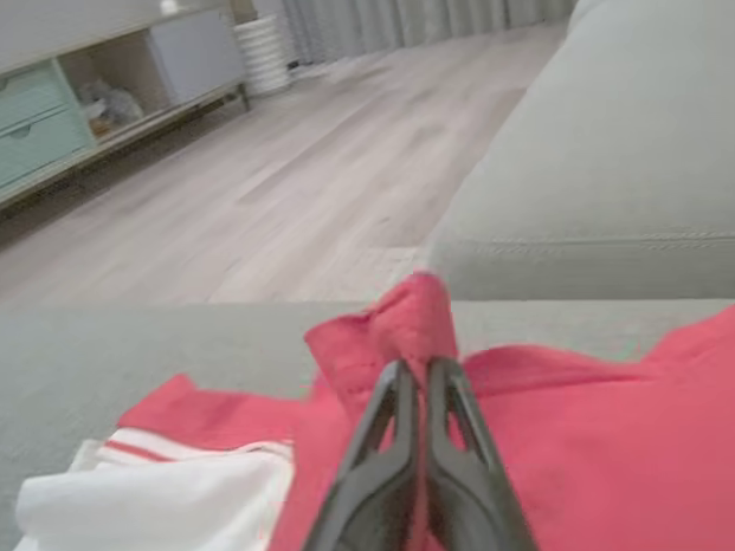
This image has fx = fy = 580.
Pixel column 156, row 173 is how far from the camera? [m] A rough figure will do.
The camera is 2.4 metres from pixel column 156, row 173.

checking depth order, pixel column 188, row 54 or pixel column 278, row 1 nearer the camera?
pixel column 188, row 54

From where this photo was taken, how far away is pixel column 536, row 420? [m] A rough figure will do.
Around 0.2 metres.

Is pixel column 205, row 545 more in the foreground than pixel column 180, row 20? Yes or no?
Yes.

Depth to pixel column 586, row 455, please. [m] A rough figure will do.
It's about 0.2 metres away.

